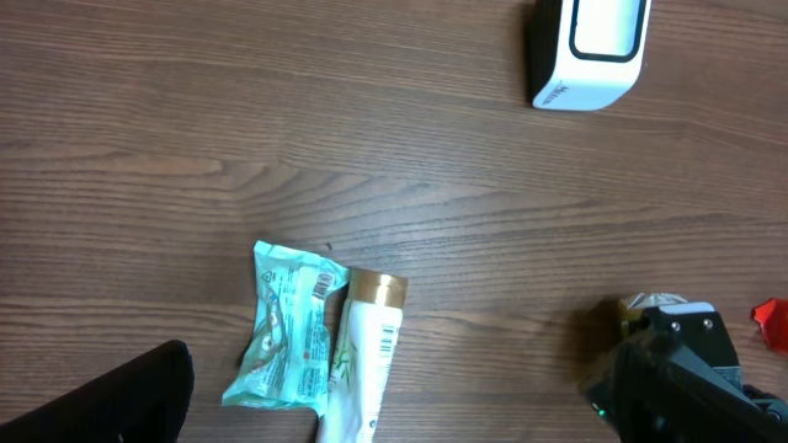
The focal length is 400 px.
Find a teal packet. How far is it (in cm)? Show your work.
Position in the image: (280, 382)
Edges: (272, 409), (306, 253)
Span in the image = sqrt((306 - 272)**2 + (409 - 253)**2) = 160 px
Physical span ~ 12.4 cm
Depth = focal length * physical span / span in the image = 400 * 12.4 / 160 = 31.0 cm
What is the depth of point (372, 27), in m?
0.384
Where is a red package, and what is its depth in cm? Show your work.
Position in the image: (770, 314)
Edges: (770, 300), (770, 348)
Span in the image = 348 - 300 = 48 px
Physical span ~ 5.2 cm
Depth = focal length * physical span / span in the image = 400 * 5.2 / 48 = 43.3 cm
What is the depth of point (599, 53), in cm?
35.4
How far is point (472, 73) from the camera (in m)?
0.400
